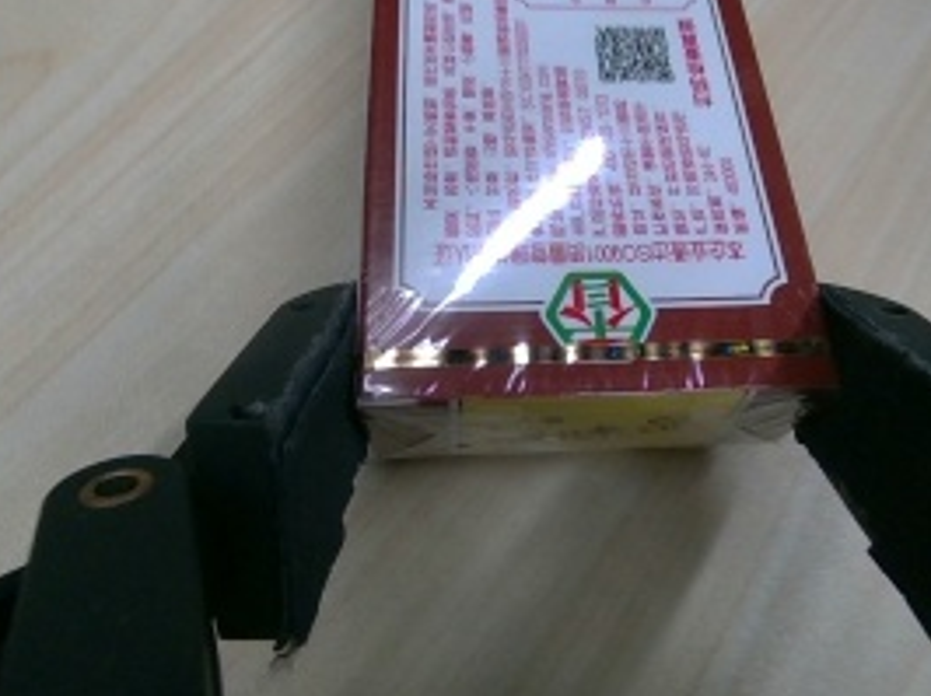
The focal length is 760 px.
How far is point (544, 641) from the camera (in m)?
0.11
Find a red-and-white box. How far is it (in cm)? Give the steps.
Location: (575, 117)
Edges: (369, 166), (785, 166)
Size in the image = 785 - 369 = 416 px
True size ~ 4.9 cm
Depth = focal length * true size / size in the image = 760 * 4.9 / 416 = 9.0 cm
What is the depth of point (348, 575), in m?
0.11
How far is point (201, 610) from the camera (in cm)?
5.1
